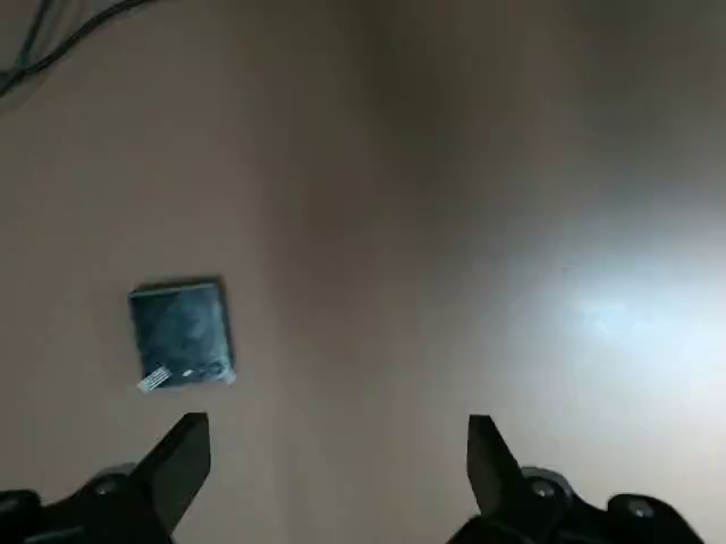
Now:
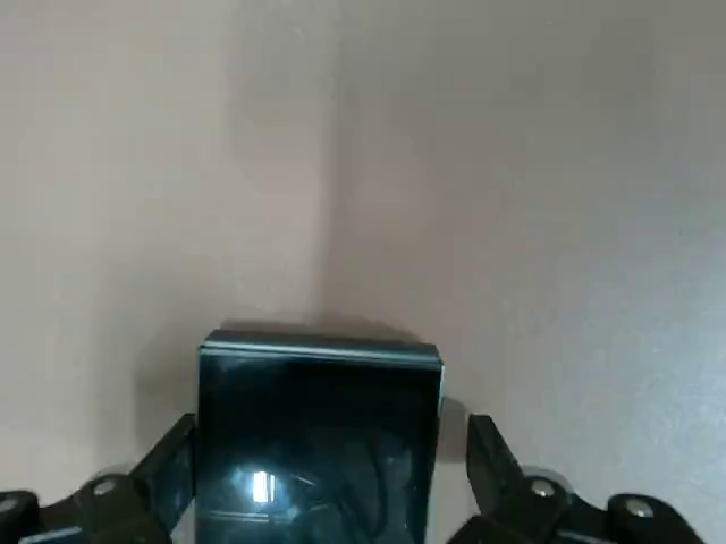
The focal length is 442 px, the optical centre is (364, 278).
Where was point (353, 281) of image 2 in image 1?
[188, 260]
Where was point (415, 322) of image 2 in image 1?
[214, 271]
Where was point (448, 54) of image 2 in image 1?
[204, 174]
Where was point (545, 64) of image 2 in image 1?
[240, 171]
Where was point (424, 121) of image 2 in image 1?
[201, 198]
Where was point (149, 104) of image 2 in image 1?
[98, 210]
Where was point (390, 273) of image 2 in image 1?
[201, 255]
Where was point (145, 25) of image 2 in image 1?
[91, 182]
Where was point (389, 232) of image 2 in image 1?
[197, 240]
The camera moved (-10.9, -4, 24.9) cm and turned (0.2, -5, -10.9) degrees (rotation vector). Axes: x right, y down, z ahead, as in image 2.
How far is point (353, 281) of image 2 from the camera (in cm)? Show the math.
Same point in image 1: (188, 260)
Lens distortion: small
Without the rotation = (188, 260) rotated by (-0.2, 5, 10.9) degrees = (237, 234)
Disparity in x = 237 - 353 = -116 px
Pixels from centre = 237 - 364 = -127 px
Depth = (focal length · move right - pixels from centre · move ahead) / disparity = (442 · (-10.9) - (-127) · 24.9) / (-116) = (-4817.8 - (-3162.3)) / (-116) = -1655.5 / (-116) = 14.3 cm
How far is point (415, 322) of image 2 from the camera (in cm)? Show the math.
Same point in image 1: (214, 271)
Lens distortion: small
Without the rotation = (214, 271) rotated by (-0.2, 5, 10.9) degrees = (259, 249)
Disparity in x = 259 - 415 = -156 px
Pixels from centre = 259 - 364 = -105 px
Depth = (focal length · move right - pixels from centre · move ahead) / disparity = (442 · (-10.9) - (-105) · 24.9) / (-156) = (-4817.8 - (-2614.5)) / (-156) = -2203.3 / (-156) = 14.1 cm
